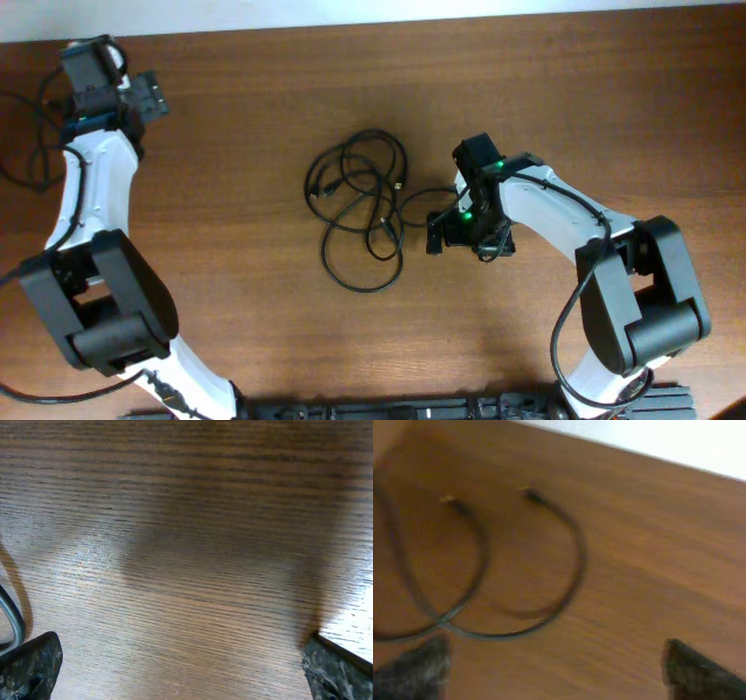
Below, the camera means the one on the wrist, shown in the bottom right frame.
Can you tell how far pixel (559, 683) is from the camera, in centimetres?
23.5 centimetres.
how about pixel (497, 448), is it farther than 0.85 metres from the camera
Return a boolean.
False
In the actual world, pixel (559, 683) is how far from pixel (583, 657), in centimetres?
3.3 centimetres.
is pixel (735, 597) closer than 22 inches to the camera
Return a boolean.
True
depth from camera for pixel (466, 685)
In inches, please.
9.6 inches.
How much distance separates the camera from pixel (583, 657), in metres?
0.241 metres.
